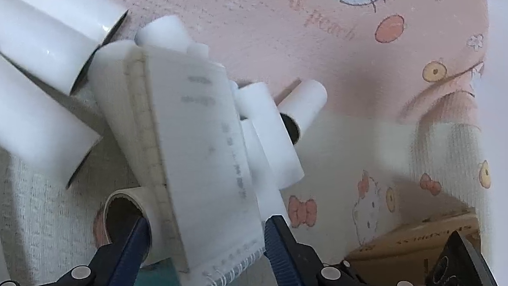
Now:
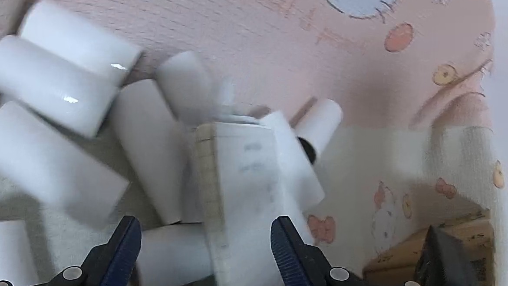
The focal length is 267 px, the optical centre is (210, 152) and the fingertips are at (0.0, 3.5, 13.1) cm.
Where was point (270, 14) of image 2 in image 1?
out of view
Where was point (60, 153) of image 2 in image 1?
[36, 106]
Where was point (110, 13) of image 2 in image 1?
out of view
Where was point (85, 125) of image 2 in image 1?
[64, 80]
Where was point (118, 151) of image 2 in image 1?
[95, 108]
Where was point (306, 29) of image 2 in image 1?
[295, 9]
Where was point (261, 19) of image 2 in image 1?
out of view
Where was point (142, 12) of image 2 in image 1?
out of view
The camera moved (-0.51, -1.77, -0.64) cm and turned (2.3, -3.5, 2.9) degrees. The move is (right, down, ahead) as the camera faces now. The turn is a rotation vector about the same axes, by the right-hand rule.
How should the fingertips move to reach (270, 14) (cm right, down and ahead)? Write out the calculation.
Same point in image 1: out of view, so can't triangulate
Depth by eye: about 25.5 cm
Right of the camera: about 6.5 cm
Down from the camera: about -14.9 cm
Offset = (right, down, depth) - fingertips = (6.5, -14.9, 25.5) - (0.0, 3.5, 13.1) = (6.5, -18.4, 12.4) cm
Between the fingers? no
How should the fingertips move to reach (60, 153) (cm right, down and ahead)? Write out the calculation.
Same point in image 1: (36, 106)
Lens distortion: too large to triangulate
Depth by eye: about 13.2 cm
Right of the camera: about -8.3 cm
Down from the camera: about 0.1 cm
Offset = (right, down, depth) - fingertips = (-8.3, 0.1, 13.2) - (0.0, 3.5, 13.1) = (-8.3, -3.4, 0.1) cm
Between the fingers? no
